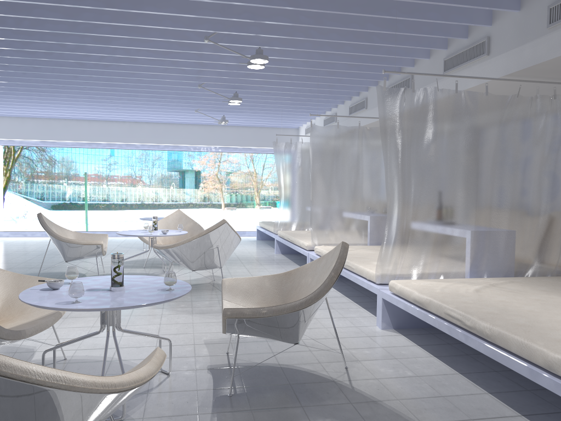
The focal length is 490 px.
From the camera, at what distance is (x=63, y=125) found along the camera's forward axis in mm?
9999

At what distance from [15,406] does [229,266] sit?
213 inches

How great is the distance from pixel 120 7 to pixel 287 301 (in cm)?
264

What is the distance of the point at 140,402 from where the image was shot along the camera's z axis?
2.39 m

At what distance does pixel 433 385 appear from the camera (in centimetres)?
266

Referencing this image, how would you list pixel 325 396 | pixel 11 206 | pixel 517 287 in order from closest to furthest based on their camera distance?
1. pixel 325 396
2. pixel 517 287
3. pixel 11 206

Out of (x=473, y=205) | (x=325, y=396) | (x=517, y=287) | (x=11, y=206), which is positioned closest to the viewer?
(x=325, y=396)

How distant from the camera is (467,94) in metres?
3.84

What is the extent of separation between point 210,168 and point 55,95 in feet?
16.7

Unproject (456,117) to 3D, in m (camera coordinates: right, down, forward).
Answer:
(1.39, -0.73, 3.84)

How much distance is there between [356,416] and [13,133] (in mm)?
9814

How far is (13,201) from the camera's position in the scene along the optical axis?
11.5m

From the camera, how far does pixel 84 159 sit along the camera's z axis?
38.6 ft

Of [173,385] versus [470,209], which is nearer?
[173,385]

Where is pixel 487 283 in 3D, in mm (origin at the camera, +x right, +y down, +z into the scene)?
(1479, 519, 3474)

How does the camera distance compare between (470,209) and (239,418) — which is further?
(470,209)

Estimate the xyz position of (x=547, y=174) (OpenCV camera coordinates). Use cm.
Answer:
(220, -30, 400)

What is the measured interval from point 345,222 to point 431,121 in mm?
2412

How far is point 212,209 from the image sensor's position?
12427 mm

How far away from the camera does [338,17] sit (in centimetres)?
416

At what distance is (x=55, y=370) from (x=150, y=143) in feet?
31.2

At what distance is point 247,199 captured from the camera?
1259 centimetres

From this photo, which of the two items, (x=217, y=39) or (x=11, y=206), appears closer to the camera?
(x=217, y=39)
